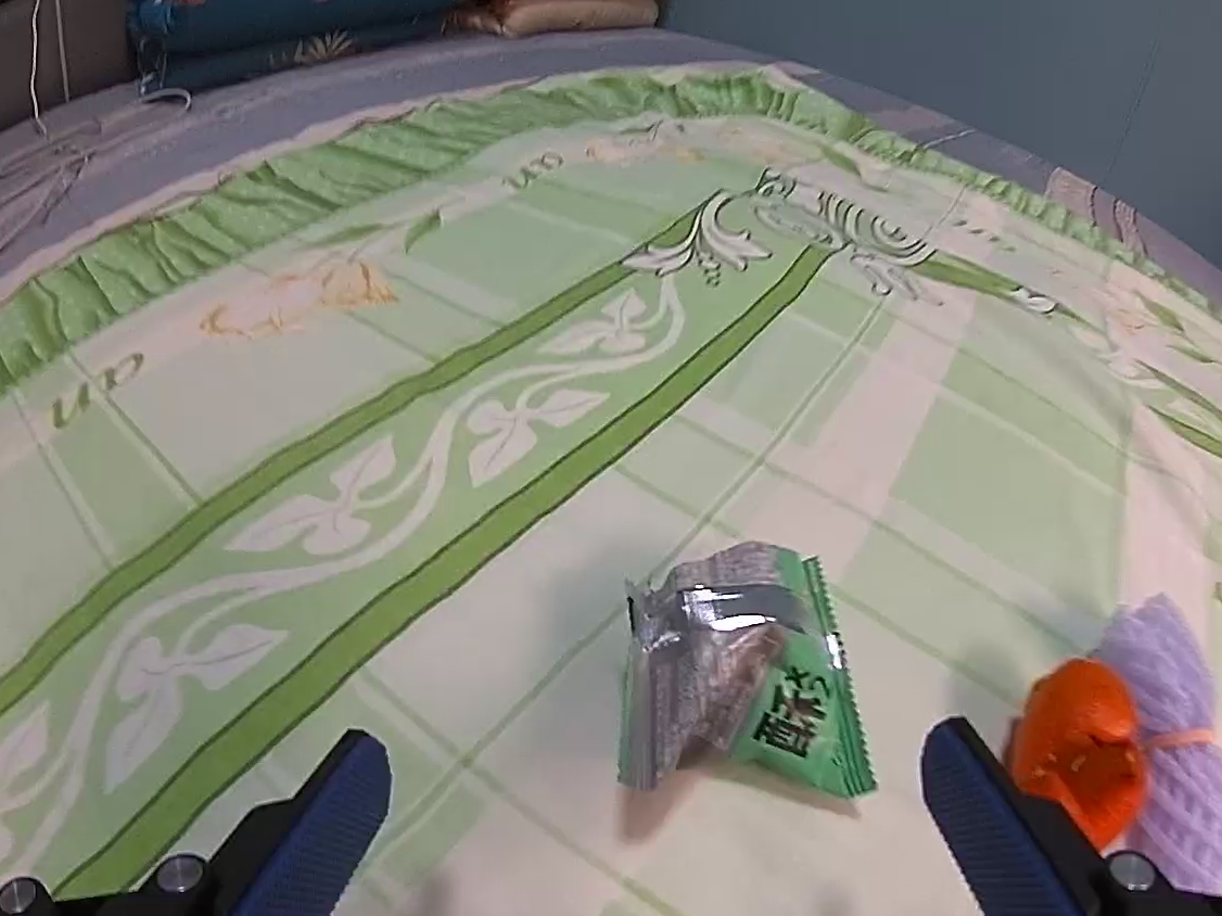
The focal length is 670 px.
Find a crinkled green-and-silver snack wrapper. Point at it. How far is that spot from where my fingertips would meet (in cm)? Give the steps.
Where the fingertips would meet: pixel (653, 719), depth ≈ 13.1 cm
Crinkled green-and-silver snack wrapper: pixel (740, 682), depth ≈ 16.3 cm
Forward = object depth - fingertip depth = 16.3 - 13.1 = 3.2 cm
Right of the fingertips ≈ 2.2 cm
Down from the fingertips ≈ -0.1 cm
Distance = sqrt(forward^2 + right^2 + down^2) = sqrt(3.2^2 + 2.2^2 + (-0.1)^2) = 3.9 cm
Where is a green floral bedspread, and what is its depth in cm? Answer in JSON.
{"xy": [276, 459], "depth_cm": 23.5}
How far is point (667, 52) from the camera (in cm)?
108.5
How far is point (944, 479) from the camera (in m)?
0.286
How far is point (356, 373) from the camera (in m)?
0.278
